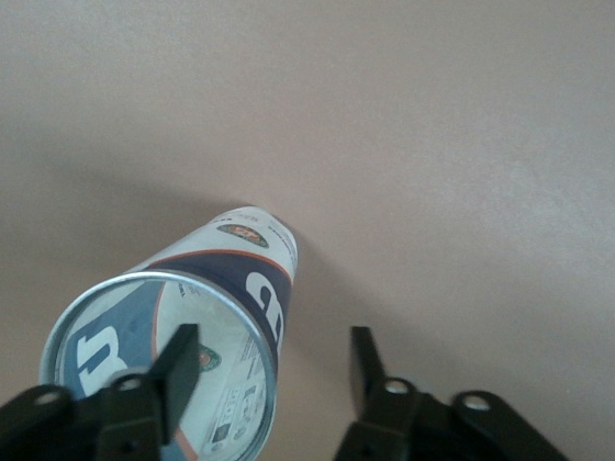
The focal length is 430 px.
> Is the can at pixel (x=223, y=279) less than 2 centimeters from where the fingers end?
nope
